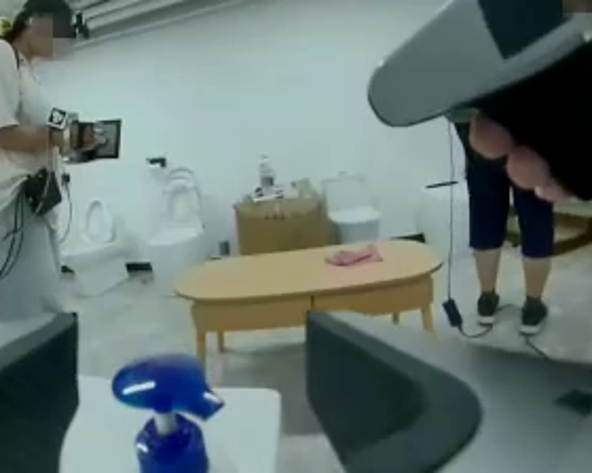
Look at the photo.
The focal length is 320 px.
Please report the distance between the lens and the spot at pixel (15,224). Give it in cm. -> 68.0 cm.
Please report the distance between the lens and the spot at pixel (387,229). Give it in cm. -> 286.4 cm.
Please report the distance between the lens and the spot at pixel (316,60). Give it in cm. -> 255.8 cm.
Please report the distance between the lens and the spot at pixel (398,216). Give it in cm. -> 285.2 cm.
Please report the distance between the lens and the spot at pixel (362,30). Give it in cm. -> 253.3 cm.
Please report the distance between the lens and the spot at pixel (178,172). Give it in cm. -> 250.3 cm.
